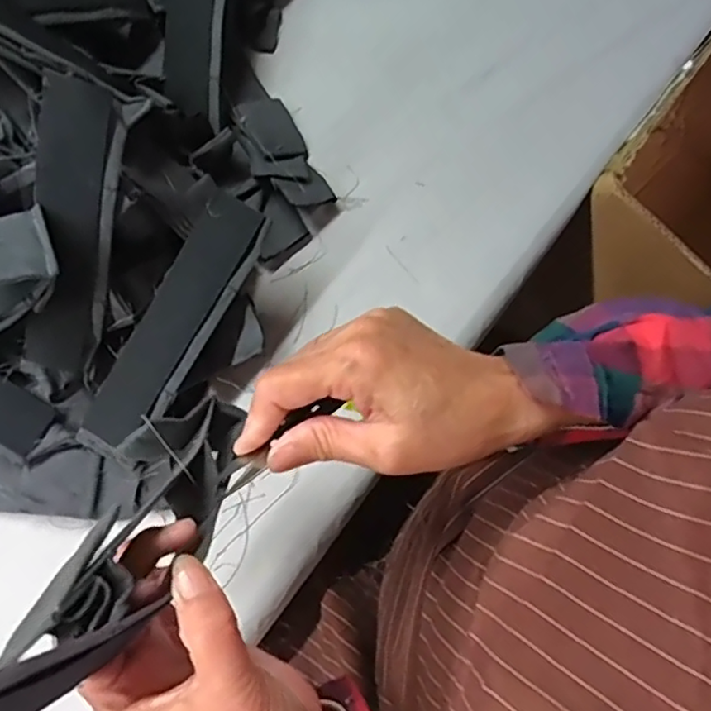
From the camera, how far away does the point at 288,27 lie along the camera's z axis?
0.515 m

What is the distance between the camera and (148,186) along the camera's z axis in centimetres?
39.2

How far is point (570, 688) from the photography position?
20.9 centimetres

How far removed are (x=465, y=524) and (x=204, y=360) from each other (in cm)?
20.5

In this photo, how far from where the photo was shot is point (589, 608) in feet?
0.734

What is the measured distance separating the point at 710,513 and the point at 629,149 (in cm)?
36.6

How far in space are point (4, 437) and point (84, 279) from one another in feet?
0.411

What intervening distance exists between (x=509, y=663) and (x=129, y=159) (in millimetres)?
355

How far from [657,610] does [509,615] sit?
2.15 inches

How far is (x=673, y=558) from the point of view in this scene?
0.710ft

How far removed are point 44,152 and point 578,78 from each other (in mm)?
432

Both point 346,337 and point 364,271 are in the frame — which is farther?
point 364,271

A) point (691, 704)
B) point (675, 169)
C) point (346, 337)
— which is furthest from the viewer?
point (675, 169)

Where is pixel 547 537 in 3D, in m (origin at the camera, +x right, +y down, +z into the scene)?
(0.079, 0.075, 0.251)

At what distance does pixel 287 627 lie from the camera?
0.470 m

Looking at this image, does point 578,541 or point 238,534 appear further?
point 238,534

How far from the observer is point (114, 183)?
1.153 ft

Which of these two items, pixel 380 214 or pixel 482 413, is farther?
pixel 380 214

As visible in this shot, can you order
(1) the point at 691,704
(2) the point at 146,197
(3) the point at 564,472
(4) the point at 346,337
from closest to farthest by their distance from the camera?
(1) the point at 691,704 → (4) the point at 346,337 → (3) the point at 564,472 → (2) the point at 146,197

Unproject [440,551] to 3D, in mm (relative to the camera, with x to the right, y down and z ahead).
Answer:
(55, 128, 396)

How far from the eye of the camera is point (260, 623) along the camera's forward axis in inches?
16.36

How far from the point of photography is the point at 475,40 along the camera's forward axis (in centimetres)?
51.3

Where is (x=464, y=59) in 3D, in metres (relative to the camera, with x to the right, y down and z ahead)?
(0.093, -0.253, 0.516)
